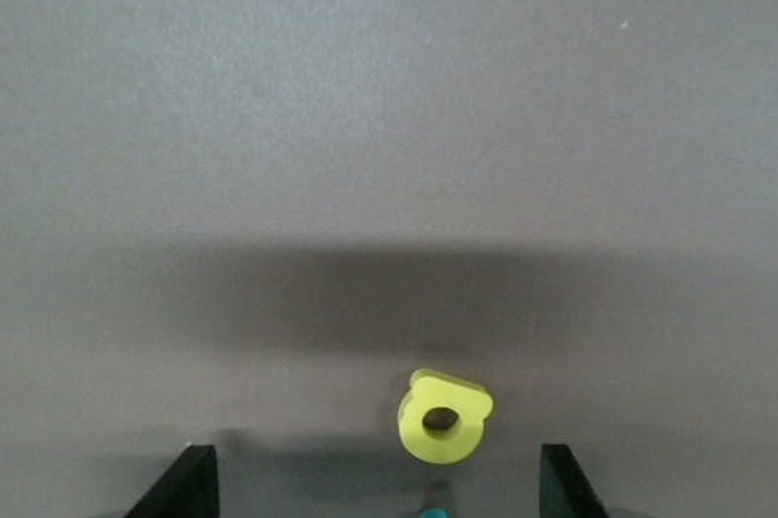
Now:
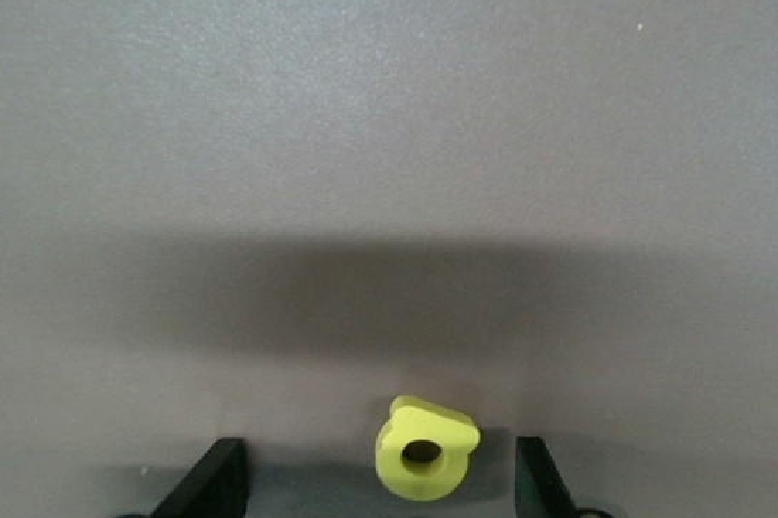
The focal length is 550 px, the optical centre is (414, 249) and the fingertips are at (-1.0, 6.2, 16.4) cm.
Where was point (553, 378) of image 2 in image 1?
[566, 366]
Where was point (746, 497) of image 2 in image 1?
[762, 472]
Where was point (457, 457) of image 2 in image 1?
[474, 422]
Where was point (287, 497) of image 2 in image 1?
[308, 469]
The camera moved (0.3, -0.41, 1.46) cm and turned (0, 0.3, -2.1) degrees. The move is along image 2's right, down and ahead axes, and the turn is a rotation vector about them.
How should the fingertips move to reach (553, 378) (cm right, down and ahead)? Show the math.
In image 1: (566, 366)
Lens distortion: small
Corrected for the turn = (566, 366) rotated by (0, -0.3, 2.1) degrees = (559, 371)
Disparity in y = 371 - 378 = -7 px, too small to triangulate
Depth: about 15.2 cm
Right of the camera = (x - centre x) * depth / focal length = (553 - 414) * 15.2 / 550 = 3.8 cm
Down from the camera = (y - centre y) * depth / focal length = (378 - 249) * 15.2 / 550 = 3.6 cm
From the fingertips = (right, down, depth) - fingertips = (3.8, 3.6, 15.2) - (-1.0, 6.2, 16.4) = (4.8, -2.6, -1.2) cm
If I closed now, would that point be between the fingertips? no
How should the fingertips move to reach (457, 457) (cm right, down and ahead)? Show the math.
In image 1: (474, 422)
Lens distortion: small
Corrected for the turn = (474, 422) rotated by (0, -0.3, 2.1) degrees = (465, 424)
Disparity in y = 424 - 457 = -33 px
Pixels from centre = 424 - 249 = 175 px
Depth = (focal length * move down - pixels from centre * move ahead) / disparity = (550 * (-0.41) - 175 * 1.46) / (-33) = (-225.5 - 255.5) / (-33) = -481 / (-33) = 14.6 cm
Right of the camera = (x - centre x) * depth / focal length = (457 - 414) * 14.6 / 550 = 1.1 cm
Down from the camera = (y - centre y) * depth / focal length = (457 - 249) * 14.6 / 550 = 5.5 cm
From the fingertips = (right, down, depth) - fingertips = (1.1, 5.5, 14.6) - (-1.0, 6.2, 16.4) = (2.1, -0.7, -1.8) cm
If I closed now, would that point be between the fingertips? maybe
